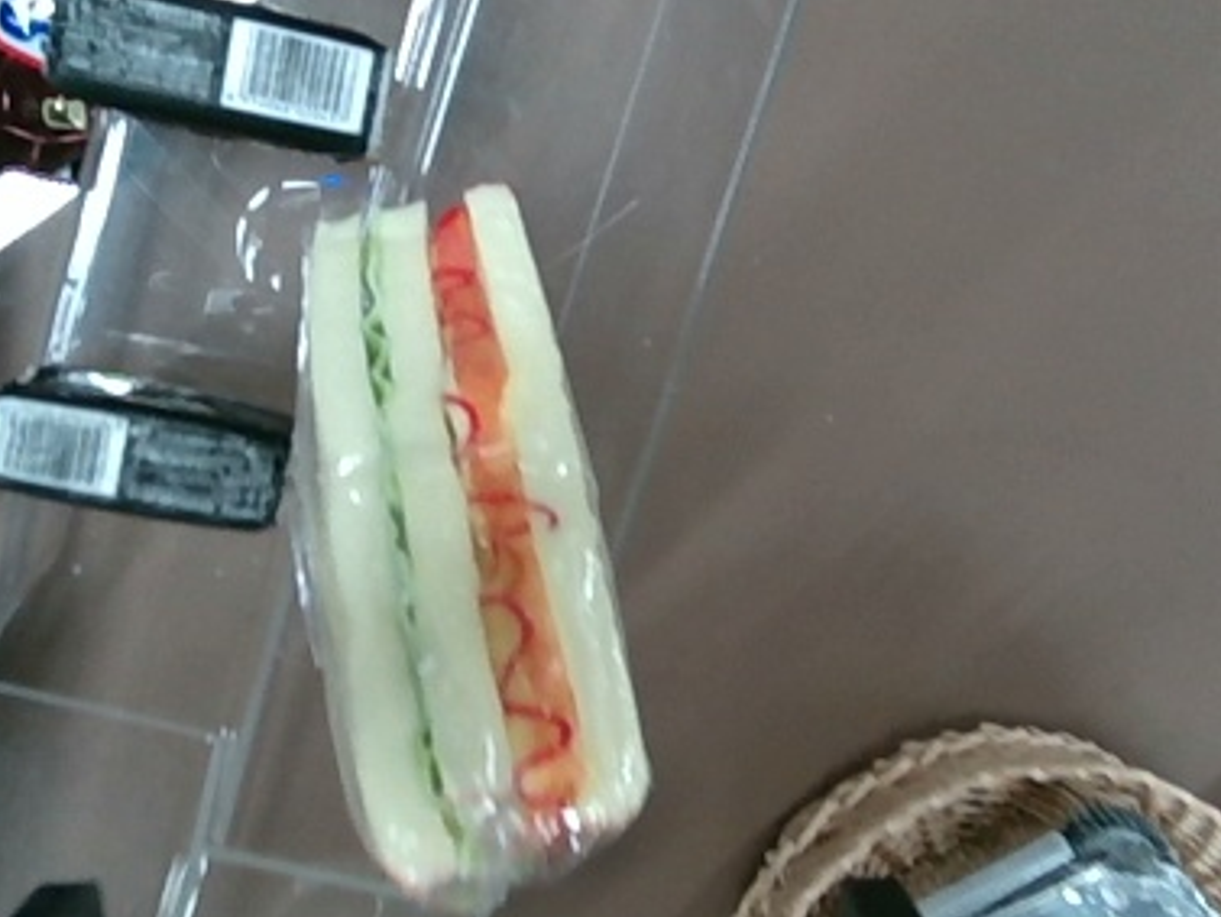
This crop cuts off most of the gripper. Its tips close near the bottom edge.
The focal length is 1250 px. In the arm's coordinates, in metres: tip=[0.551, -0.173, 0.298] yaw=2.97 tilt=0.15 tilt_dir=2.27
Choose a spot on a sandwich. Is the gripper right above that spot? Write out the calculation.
Sandwich: at (467, 542)
Going straight down, the gripper lands at: (464, 678)
Error right in the picture ≈ 0.002 m
Error up in the picture ≈ 0.020 m
Picture right, in the arm's axes = (cos(yaw), sin(yaw)) = (cos(2.97), sin(2.97)) = (-0.985, 0.171)
Picture up, in the arm's axes = (-sin(yaw), cos(yaw)) = (-0.171, -0.985)
Move = error right × picture right + error up × picture up = 0.002 × (-0.985, 0.171) + 0.020 × (-0.171, -0.985) = (-0.005, -0.019) m
Target = tip + move = (0.551, -0.173) + (-0.005, -0.019) = (0.546, -0.192) m
Distance to move = √((-0.005)² + (-0.019)²) = 0.01965 m
Lined up (within 0.02 m)? 0.01965 < 0.02, so yes
